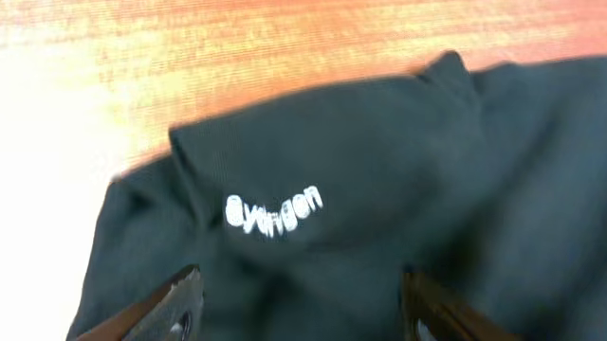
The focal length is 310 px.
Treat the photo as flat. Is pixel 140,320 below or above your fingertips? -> below
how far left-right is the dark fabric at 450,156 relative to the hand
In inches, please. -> right: 3.3
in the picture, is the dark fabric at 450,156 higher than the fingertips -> yes
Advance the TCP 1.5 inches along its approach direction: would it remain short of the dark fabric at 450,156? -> yes
